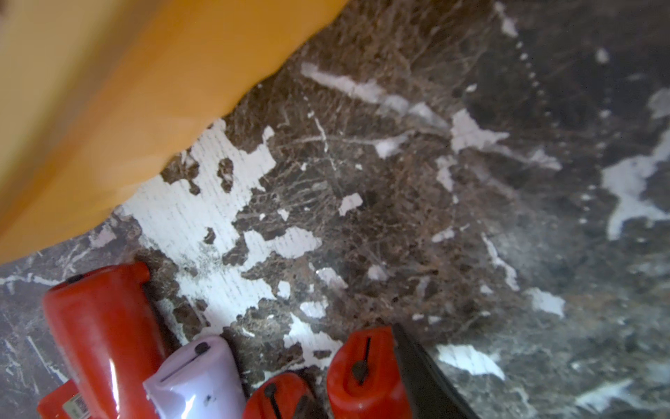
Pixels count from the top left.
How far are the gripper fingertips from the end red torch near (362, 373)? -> 0.016 metres
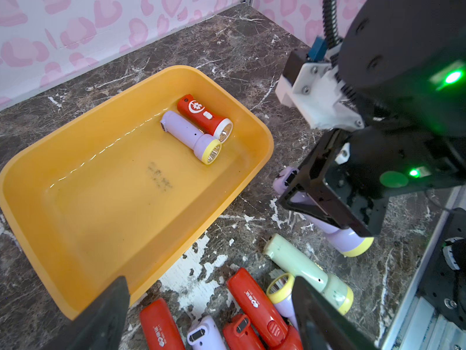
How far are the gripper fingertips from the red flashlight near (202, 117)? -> 0.311 metres
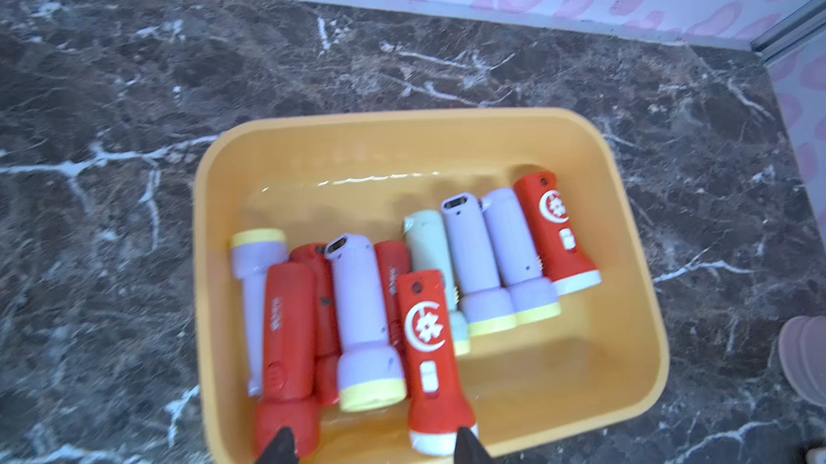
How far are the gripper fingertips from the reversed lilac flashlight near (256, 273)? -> 0.190 metres
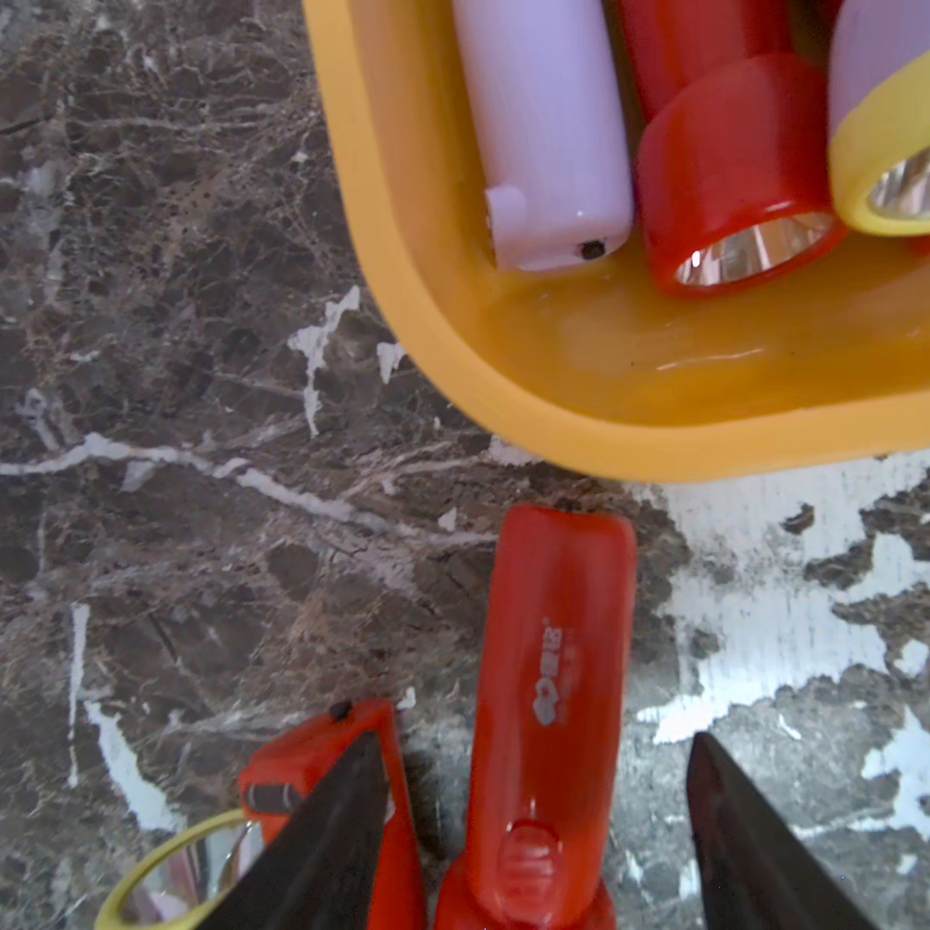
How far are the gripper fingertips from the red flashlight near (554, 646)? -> 0.023 metres
